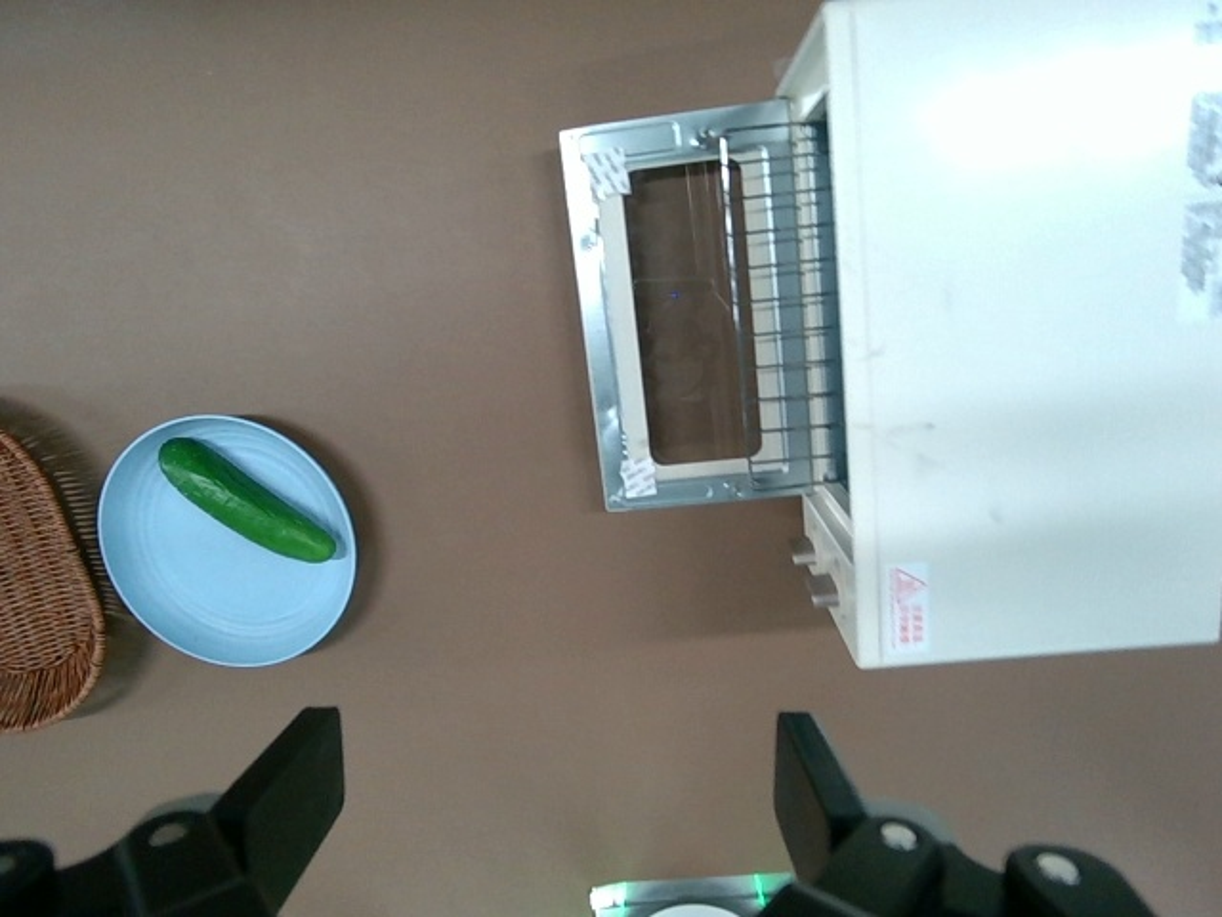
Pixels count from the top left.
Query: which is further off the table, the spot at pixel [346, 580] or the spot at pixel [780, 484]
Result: the spot at pixel [780, 484]
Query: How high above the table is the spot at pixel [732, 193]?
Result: about 0.0 cm
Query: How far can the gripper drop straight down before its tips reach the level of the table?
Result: about 46.1 cm
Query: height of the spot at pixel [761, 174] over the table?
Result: about 2.5 cm
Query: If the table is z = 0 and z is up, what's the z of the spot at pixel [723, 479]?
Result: about 3.4 cm
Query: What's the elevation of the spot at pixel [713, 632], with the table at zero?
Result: about 0.0 cm
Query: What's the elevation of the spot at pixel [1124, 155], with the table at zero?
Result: about 21.0 cm
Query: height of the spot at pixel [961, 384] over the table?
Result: about 20.8 cm
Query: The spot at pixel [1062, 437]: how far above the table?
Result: about 20.9 cm
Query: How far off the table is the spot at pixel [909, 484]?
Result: about 20.7 cm
